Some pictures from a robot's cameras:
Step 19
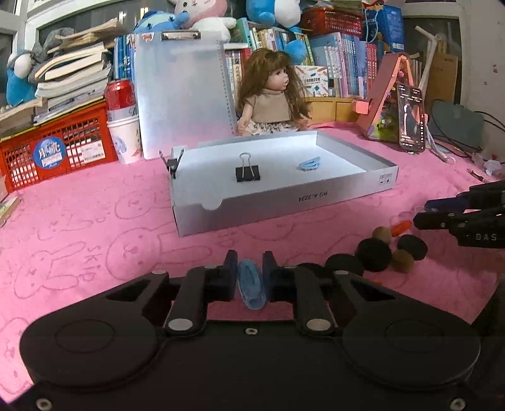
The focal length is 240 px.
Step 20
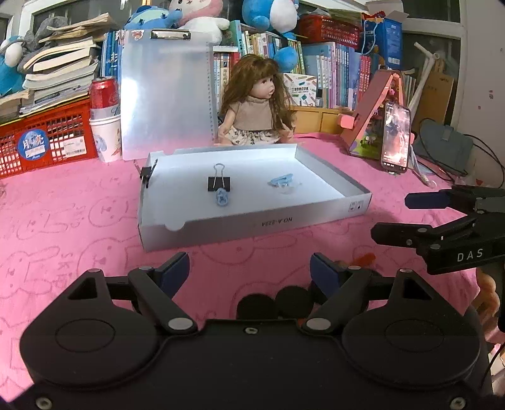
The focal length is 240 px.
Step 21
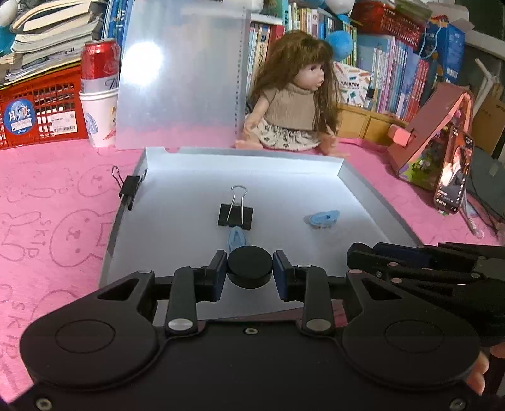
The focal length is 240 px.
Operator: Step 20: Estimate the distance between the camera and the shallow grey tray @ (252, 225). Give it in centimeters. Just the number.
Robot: 25.2
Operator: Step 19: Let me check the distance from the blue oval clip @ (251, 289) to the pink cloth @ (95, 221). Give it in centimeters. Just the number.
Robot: 23.4
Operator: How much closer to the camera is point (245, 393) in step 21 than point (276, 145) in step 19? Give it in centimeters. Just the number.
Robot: 41.7
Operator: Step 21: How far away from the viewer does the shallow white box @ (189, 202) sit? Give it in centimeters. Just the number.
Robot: 25.0
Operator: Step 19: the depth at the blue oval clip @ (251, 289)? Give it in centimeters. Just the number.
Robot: 13.9
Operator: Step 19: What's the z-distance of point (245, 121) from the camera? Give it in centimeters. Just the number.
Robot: 53.1
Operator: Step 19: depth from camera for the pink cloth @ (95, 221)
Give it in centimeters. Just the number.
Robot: 25.5
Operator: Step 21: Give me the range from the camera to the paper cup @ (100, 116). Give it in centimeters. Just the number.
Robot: 30.6
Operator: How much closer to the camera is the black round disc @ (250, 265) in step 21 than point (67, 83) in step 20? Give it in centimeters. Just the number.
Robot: 22.0
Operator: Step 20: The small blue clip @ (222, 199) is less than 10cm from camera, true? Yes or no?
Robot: no
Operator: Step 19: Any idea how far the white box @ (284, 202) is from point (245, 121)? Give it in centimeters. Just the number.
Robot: 34.4
